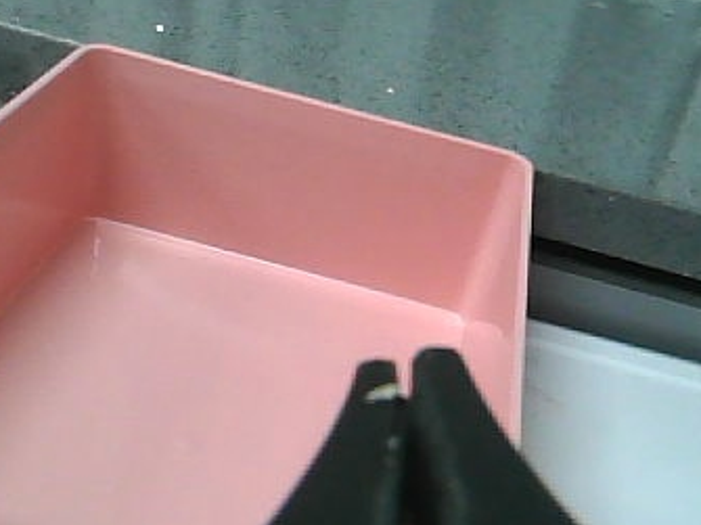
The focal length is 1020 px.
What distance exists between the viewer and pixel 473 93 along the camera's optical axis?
0.604 m

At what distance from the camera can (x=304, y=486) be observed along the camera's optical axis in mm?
88

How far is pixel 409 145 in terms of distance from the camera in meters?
0.516

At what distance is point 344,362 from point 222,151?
0.128m

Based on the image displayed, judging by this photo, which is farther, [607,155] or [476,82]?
[476,82]

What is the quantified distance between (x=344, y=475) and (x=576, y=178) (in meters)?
0.457

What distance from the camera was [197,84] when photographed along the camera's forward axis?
0.521 metres

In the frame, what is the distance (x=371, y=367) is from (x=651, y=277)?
473 mm

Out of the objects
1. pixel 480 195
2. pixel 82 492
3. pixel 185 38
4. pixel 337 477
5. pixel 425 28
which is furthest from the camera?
pixel 425 28

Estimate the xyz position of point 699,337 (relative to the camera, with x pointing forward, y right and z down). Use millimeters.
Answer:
(569, 195, 42)

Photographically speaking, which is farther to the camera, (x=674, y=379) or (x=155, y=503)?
(x=674, y=379)

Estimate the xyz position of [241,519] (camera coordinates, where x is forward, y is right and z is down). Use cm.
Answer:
(41.8, -4.2, 9.9)

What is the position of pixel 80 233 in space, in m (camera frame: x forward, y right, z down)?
(0.561, -0.144, -0.016)

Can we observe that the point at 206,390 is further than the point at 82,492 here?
Yes

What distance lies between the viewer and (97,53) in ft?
1.716

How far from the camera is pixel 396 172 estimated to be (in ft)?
1.722

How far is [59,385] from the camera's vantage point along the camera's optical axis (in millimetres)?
463

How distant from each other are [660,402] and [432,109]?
19.9 cm

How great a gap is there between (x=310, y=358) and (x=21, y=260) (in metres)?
0.145

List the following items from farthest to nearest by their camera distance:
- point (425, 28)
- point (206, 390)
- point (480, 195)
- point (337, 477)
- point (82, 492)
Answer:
point (425, 28) → point (480, 195) → point (206, 390) → point (82, 492) → point (337, 477)

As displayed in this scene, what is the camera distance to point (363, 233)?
548mm

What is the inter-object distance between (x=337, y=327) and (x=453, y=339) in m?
0.061

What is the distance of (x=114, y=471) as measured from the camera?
429 millimetres
